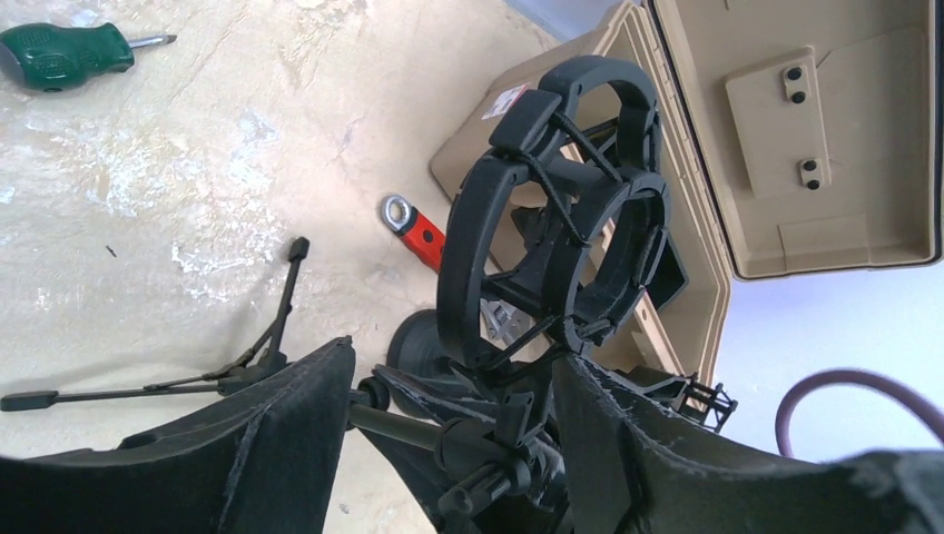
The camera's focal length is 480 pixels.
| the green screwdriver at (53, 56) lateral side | Left |
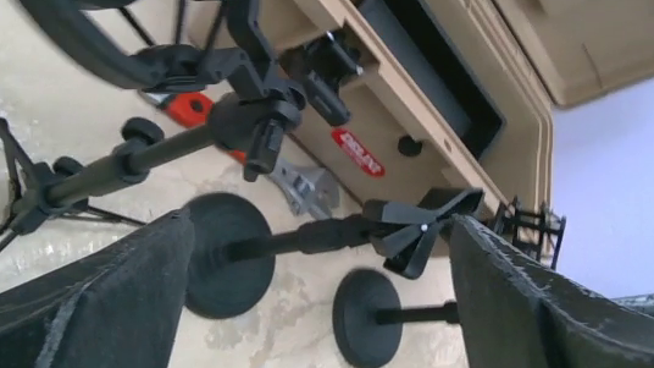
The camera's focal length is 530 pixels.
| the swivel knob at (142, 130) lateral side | Left |
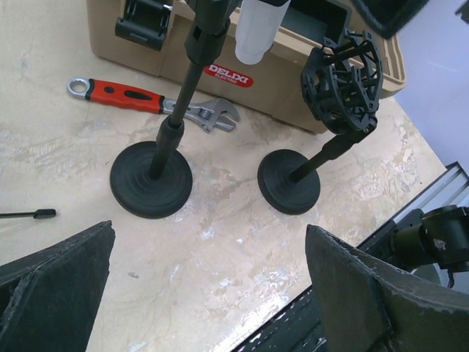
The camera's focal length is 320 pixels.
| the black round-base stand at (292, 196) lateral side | Right |
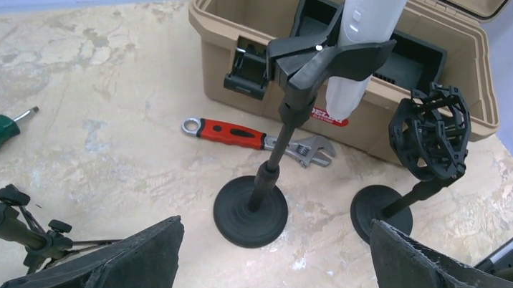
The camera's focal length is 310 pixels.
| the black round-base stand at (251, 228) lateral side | Left |
